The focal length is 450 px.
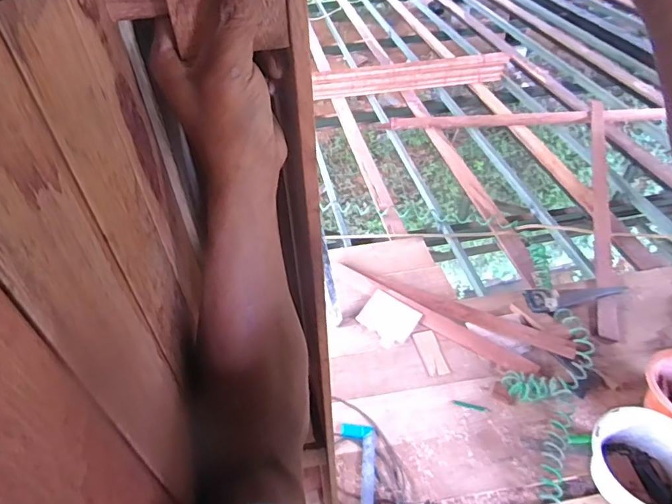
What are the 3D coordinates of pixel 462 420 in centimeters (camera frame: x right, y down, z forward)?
(39.4, 53.2, 155.4)

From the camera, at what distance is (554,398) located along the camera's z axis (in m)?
1.56

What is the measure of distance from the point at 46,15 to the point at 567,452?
164.3cm

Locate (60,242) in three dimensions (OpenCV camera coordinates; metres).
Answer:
(-0.104, -0.004, 0.161)

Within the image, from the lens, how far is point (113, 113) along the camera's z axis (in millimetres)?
230

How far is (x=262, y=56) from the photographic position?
0.27 m

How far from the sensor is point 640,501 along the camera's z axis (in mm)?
1302

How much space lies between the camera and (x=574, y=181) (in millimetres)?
2430

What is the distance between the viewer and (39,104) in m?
0.15

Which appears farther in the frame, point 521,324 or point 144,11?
point 521,324

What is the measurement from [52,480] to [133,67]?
23.7cm

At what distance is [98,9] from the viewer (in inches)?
8.69

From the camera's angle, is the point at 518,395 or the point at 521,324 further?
the point at 521,324

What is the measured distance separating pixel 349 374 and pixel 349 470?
31.9 cm

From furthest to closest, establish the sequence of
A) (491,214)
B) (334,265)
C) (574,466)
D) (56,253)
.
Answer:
(491,214)
(334,265)
(574,466)
(56,253)

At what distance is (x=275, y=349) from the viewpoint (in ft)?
1.06

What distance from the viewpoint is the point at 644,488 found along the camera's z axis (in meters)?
1.37

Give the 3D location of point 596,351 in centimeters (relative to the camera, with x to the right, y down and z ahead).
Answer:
(87.3, 32.7, 166.8)

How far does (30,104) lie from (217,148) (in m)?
0.12

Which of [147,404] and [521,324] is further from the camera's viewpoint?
[521,324]

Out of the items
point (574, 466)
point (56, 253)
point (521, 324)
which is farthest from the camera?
point (521, 324)

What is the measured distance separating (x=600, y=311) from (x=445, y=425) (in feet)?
2.58

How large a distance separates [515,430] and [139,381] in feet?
4.99
